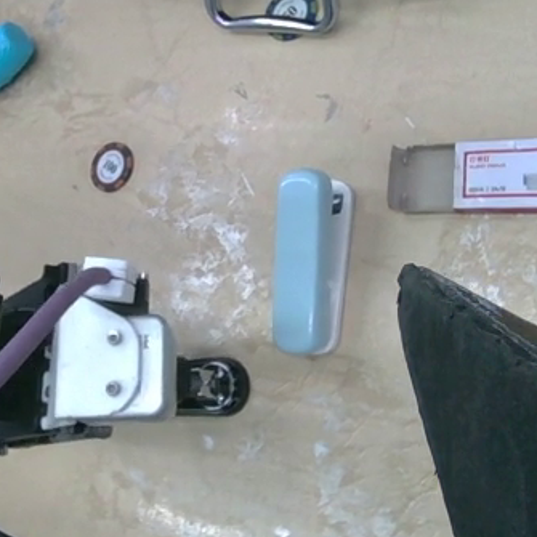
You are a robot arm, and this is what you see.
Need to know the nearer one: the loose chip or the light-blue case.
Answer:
Closer: the light-blue case
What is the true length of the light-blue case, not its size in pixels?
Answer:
That's around 10.4 centimetres.
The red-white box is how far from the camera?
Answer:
37.3 centimetres, roughly.
